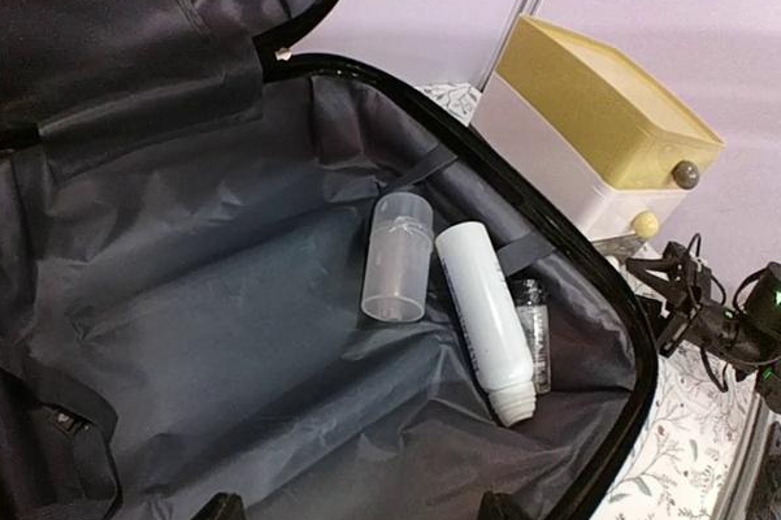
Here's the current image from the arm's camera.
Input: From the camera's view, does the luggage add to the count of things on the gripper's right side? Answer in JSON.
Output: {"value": "no"}
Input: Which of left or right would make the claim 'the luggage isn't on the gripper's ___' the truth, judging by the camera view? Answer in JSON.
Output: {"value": "right"}
